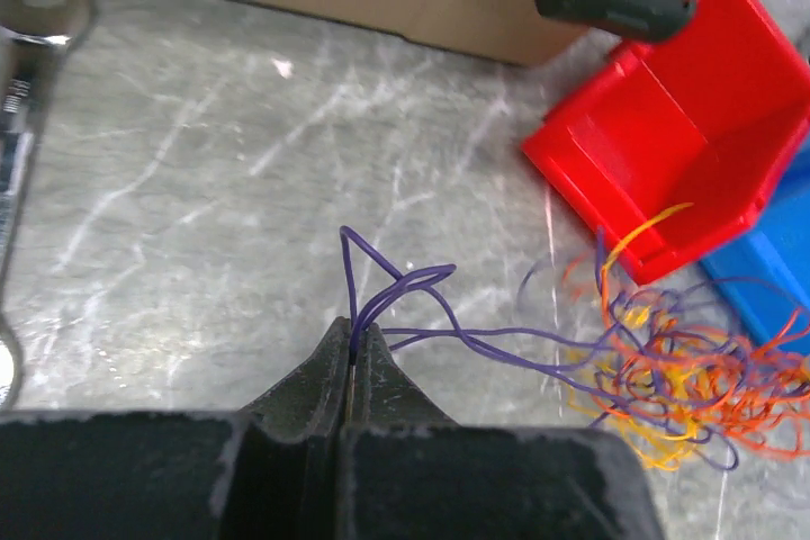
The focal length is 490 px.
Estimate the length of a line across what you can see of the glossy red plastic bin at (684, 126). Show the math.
Real size: about 12.5 cm
Opposite edges: (616, 48), (759, 214)
Size in the image = sqrt((759 - 616)^2 + (214 - 48)^2) = 219 px
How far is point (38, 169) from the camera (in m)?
0.23
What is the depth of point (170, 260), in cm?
24.2
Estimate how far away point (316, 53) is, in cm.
29.0
